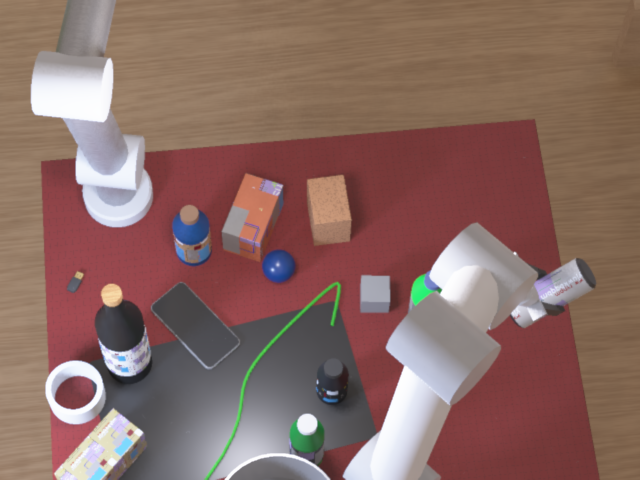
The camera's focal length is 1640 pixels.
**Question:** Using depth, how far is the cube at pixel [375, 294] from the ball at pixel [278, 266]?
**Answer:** Somewhere around 0.17 m.

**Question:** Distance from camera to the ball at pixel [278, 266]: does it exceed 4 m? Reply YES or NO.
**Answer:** NO

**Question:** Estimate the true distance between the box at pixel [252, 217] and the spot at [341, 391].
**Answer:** My estimate is 0.34 m.

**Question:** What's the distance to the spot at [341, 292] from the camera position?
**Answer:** About 2.79 m.

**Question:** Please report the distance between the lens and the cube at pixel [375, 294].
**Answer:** Maybe 2.74 m.

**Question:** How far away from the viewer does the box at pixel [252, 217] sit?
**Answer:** That's 2.76 m.

